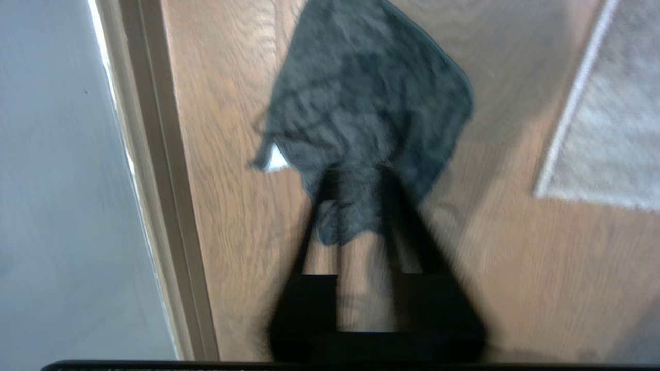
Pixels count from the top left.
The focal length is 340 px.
What's the camera depth reading for the cloth at (360, 98) in mm?
I'd estimate 342 millimeters.
Checking: how far is the point at (636, 226) from my camera right now in mm?
363 millimeters or so.
From this vantage point, how far off is the point at (433, 101) in mm?
The point at (433, 101) sits about 328 millimeters away.
Depth of the point at (600, 241) from the viewer in mm?
Close to 379 millimeters.
How far away from the viewer does the point at (611, 134) sit in mm?
Somewhere near 318 millimeters.
Estimate how far the point at (433, 101) lies from the cloth at (360, 98) in the physical scene. Answer in mm.
Around 72 millimeters.
From where this photo was taken, how far away is the point at (232, 197) in mm?
427 millimeters.
